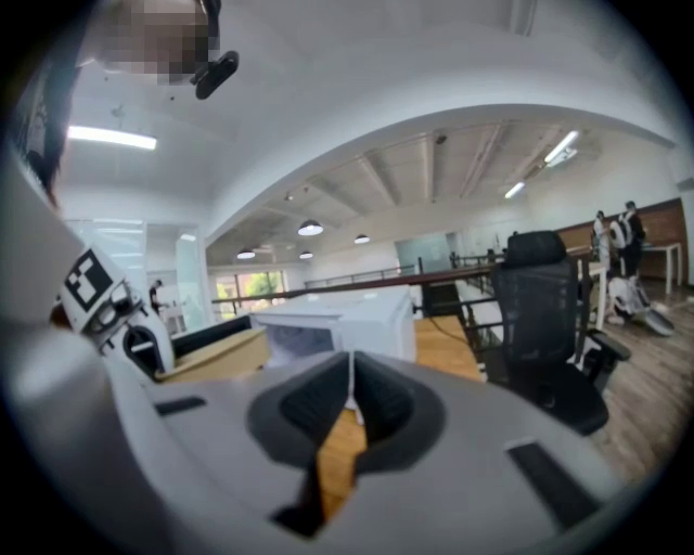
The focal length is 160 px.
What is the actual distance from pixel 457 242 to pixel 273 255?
6061mm

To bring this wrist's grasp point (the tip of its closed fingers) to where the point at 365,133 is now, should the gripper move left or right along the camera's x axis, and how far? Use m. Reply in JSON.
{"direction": "right", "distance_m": 0.123}

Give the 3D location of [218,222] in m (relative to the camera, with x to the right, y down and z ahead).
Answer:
(-2.163, -0.826, 2.181)

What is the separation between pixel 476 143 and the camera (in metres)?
2.568

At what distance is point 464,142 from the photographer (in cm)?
261.9

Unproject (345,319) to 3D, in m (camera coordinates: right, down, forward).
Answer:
(-0.009, 0.074, 0.258)

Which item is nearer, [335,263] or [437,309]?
[437,309]

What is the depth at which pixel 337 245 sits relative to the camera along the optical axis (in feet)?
18.930

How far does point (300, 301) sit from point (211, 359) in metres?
0.333

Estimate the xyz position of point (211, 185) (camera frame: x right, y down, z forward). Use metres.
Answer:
(-2.666, -1.678, 2.354)

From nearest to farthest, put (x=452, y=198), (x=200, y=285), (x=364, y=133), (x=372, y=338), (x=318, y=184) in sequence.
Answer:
(x=372, y=338)
(x=364, y=133)
(x=200, y=285)
(x=318, y=184)
(x=452, y=198)

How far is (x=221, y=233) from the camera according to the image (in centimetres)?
238.9

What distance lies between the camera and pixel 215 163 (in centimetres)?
211.6

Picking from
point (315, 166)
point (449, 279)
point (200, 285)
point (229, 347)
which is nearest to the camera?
point (229, 347)

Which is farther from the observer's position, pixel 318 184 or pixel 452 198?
pixel 452 198

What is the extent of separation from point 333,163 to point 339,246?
4.390 metres

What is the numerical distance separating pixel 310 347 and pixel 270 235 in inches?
214.71

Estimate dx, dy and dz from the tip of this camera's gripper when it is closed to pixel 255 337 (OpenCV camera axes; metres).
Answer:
(-0.129, 0.038, 0.097)

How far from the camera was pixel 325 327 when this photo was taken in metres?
0.314

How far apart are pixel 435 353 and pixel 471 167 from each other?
17.152 ft

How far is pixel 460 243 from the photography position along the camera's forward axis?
446.0cm

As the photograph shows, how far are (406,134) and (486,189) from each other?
5131 mm

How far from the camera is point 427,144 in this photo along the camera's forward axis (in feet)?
8.859

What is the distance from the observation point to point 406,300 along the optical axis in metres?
0.382

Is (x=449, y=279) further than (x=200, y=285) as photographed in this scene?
No

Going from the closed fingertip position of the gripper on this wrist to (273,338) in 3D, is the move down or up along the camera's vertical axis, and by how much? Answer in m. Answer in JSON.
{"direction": "down", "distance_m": 0.157}

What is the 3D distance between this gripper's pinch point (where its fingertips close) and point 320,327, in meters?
0.228
